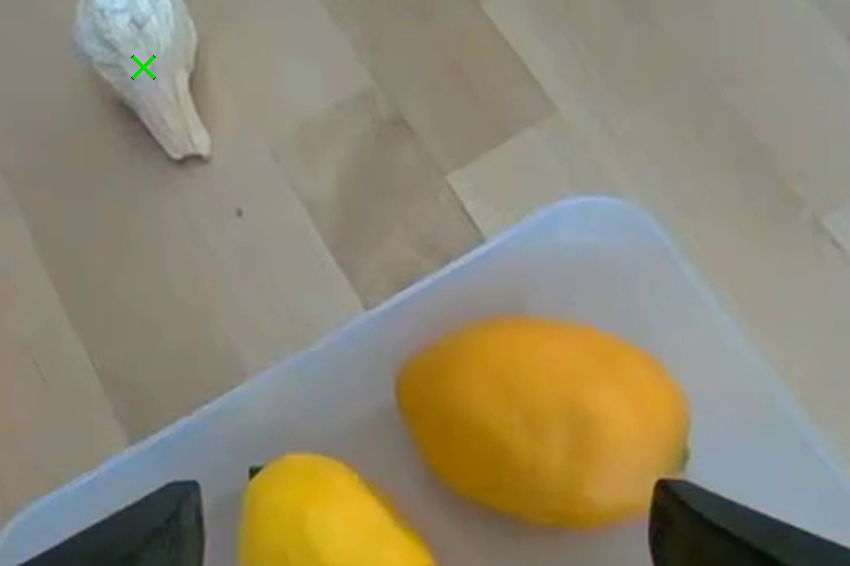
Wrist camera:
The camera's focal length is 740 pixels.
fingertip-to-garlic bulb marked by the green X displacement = left by 0.084m, then up by 0.072m, then forward by 0.182m
